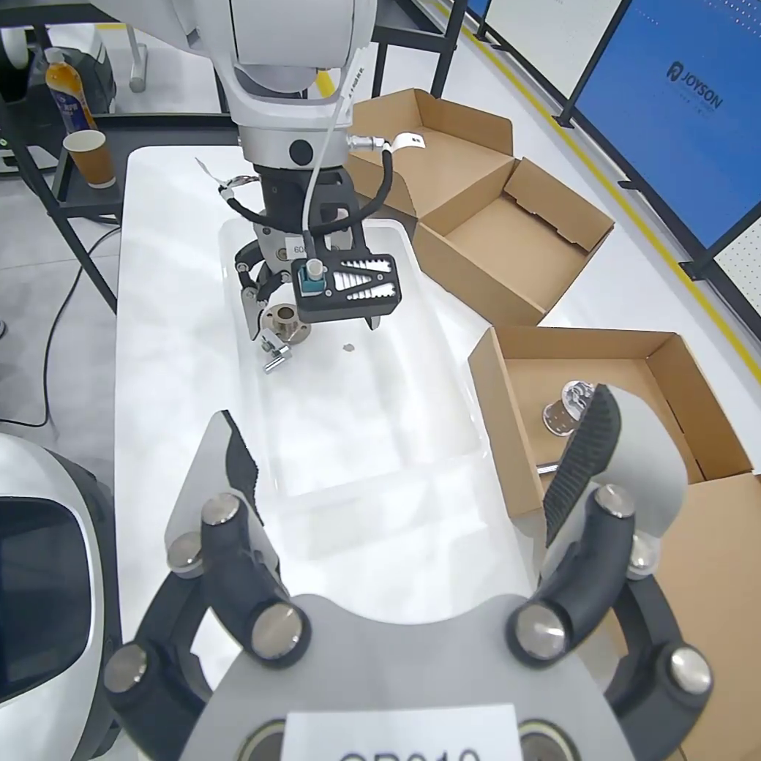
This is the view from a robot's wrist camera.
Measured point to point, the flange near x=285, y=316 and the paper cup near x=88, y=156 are 689 millimetres apart.
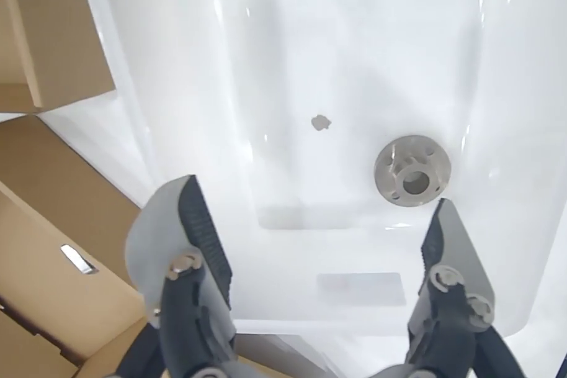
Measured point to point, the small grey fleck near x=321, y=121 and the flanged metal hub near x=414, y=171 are 75 millimetres apart.
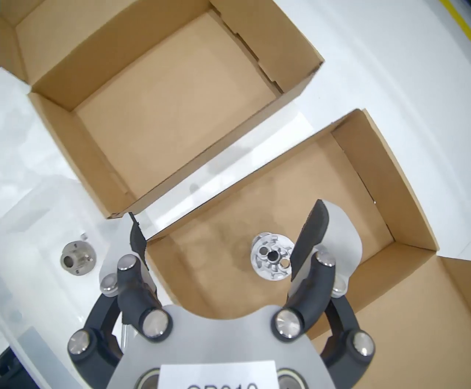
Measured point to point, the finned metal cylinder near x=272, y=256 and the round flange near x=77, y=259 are 292 millimetres apart.
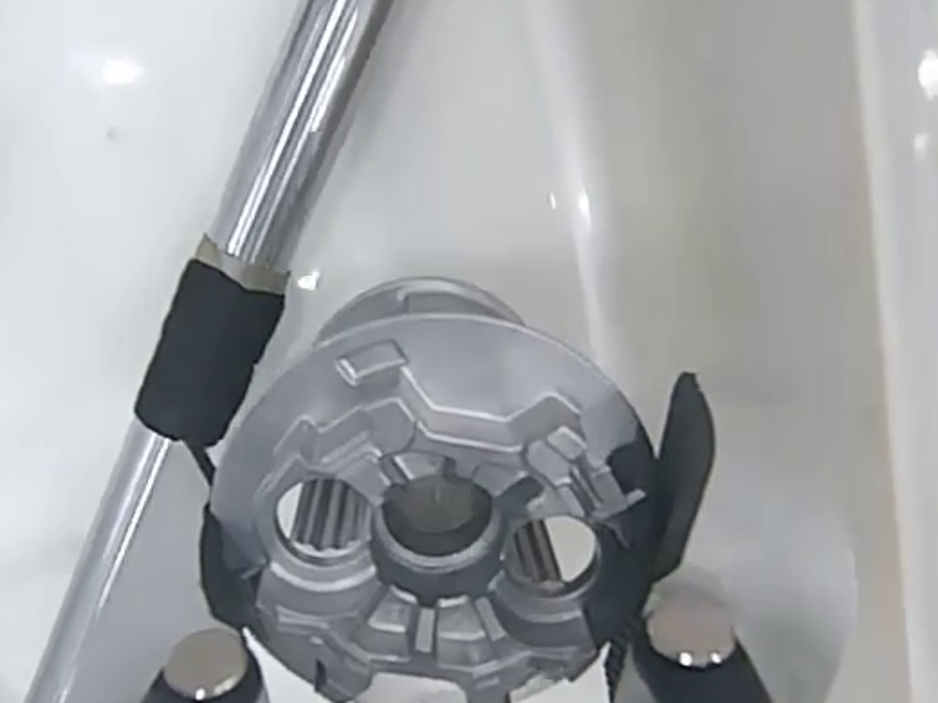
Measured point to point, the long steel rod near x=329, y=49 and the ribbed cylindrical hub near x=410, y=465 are 86 millimetres apart.
